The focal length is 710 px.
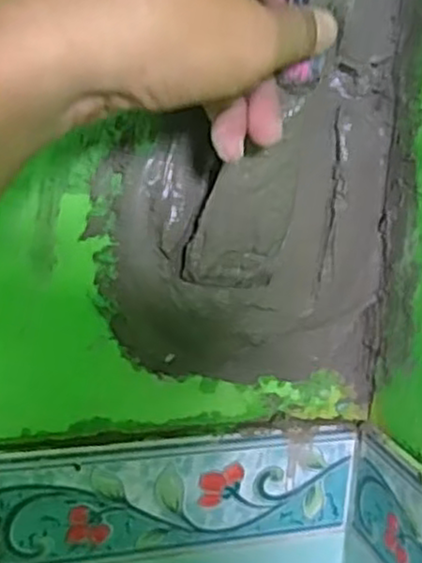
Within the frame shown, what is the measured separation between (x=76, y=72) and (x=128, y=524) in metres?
0.262

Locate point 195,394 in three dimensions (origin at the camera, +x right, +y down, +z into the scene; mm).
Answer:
(-8, 61, 390)

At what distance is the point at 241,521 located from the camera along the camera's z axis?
1.331 feet

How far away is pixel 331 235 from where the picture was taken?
38.0 cm

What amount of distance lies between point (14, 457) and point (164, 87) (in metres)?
0.217

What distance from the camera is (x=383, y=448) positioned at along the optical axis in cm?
39.2

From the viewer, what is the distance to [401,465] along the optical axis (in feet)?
1.232

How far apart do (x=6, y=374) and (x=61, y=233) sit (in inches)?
2.94

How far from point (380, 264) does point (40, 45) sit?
24.9 cm

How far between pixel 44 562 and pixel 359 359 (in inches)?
8.05

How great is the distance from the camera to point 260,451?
1.308ft

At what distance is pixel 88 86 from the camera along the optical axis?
8.29 inches

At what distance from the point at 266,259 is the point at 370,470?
0.141m

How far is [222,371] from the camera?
391mm

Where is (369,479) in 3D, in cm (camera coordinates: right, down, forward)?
(9.0, 11.2, 40.7)

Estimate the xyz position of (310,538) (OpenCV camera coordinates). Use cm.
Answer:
(5.9, 15.2, 42.6)

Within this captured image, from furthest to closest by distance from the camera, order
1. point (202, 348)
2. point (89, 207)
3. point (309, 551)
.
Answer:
point (309, 551)
point (202, 348)
point (89, 207)

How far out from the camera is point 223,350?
0.386m

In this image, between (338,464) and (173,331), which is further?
(338,464)

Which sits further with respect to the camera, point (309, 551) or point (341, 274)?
point (309, 551)

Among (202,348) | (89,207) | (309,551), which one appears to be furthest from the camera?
(309,551)

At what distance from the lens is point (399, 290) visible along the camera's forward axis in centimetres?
38.2
